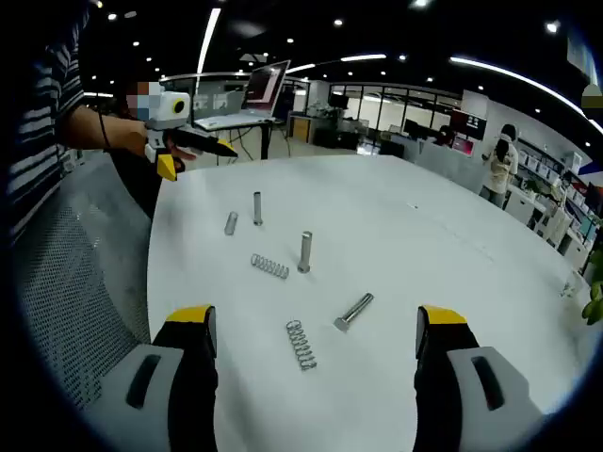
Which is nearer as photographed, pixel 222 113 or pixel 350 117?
pixel 222 113

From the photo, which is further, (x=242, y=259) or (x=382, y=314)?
(x=242, y=259)

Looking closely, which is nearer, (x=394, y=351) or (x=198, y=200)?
(x=394, y=351)

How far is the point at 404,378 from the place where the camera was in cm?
13.3

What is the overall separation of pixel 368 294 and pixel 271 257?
13.9 centimetres

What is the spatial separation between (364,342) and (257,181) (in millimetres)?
458

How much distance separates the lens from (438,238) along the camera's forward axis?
0.357 m

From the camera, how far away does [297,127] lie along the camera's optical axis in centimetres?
484.8

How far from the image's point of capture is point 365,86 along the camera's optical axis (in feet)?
15.304

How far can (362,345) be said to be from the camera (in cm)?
17.0

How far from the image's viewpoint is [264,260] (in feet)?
0.853

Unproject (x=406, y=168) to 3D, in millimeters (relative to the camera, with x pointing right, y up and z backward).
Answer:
(488, 276, -893)

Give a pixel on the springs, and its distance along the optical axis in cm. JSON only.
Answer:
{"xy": [302, 344], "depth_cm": 16.8}

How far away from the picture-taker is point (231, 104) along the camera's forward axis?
426.6 cm

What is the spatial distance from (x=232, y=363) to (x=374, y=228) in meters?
0.321

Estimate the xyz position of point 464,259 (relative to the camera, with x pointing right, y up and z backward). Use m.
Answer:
(0.303, -0.071, -0.301)

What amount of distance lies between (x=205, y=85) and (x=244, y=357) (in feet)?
19.598

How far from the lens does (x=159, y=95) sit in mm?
189
